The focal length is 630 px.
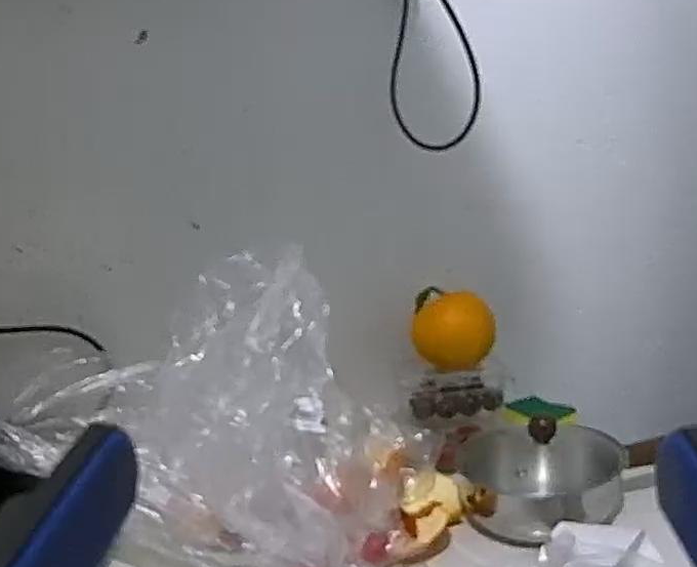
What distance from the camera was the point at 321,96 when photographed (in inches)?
29.67

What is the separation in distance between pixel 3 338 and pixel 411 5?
2.217 feet

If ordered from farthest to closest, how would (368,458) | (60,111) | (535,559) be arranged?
1. (60,111)
2. (368,458)
3. (535,559)

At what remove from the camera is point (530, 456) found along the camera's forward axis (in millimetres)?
561

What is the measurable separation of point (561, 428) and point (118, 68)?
656mm

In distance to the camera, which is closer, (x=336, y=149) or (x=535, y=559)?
(x=535, y=559)

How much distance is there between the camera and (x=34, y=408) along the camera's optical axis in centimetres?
55.9

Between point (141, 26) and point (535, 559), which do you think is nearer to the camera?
point (535, 559)

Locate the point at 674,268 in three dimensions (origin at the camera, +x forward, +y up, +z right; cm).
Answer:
(88.9, 2.1, 51.0)

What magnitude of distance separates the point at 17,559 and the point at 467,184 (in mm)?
778

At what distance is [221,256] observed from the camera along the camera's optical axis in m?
0.753

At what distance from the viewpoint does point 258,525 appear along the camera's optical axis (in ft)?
1.567

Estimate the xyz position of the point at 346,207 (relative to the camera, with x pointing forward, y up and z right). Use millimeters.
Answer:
(776, 94, -2)

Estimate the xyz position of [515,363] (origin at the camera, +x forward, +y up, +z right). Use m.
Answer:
(0.848, -0.112, 0.231)

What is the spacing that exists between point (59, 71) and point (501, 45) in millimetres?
579

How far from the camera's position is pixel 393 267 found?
2.613 feet

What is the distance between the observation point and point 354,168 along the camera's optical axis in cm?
77.3

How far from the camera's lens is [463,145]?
79.7 cm

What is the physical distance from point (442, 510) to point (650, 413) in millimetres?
529

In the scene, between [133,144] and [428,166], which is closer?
[133,144]

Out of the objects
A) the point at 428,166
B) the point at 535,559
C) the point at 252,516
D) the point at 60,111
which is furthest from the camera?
the point at 428,166

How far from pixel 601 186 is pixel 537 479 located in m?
0.485

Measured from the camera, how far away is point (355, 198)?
0.777 metres
